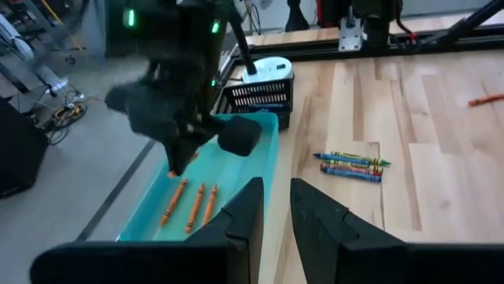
> Moving sideways at a steady speed, the yellow-green crayon at pixel 375,161 would exit the picture slowest by heading which way, right or left?
left
> From the camera's view, if the gripper moved a little leftward, would the space between it and the blue crayon at pixel 375,178 get smaller or larger?
larger
